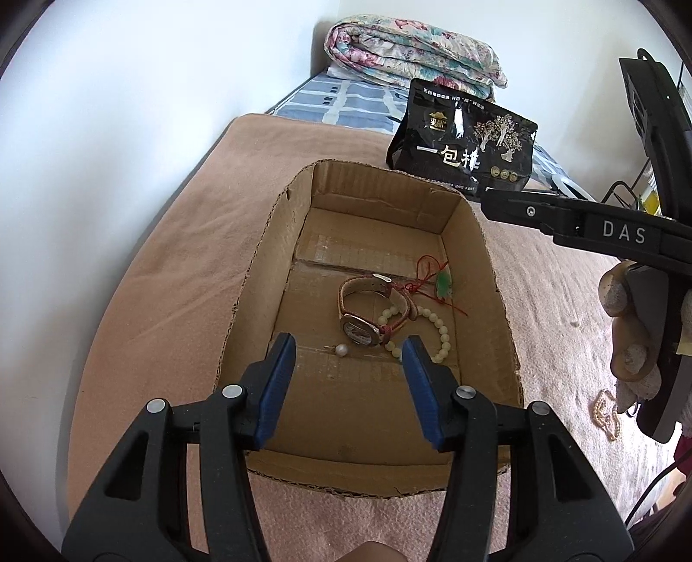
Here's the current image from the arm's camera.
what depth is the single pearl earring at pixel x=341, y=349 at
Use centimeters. 19.1 centimeters
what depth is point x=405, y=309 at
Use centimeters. 20.3 centimeters
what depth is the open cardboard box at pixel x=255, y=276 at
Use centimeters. 16.3 centimeters
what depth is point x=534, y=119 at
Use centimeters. 117.7 centimeters
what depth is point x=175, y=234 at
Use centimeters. 24.0 centimeters
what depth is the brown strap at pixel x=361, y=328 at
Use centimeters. 18.9 centimeters
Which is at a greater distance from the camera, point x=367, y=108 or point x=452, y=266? Point x=367, y=108
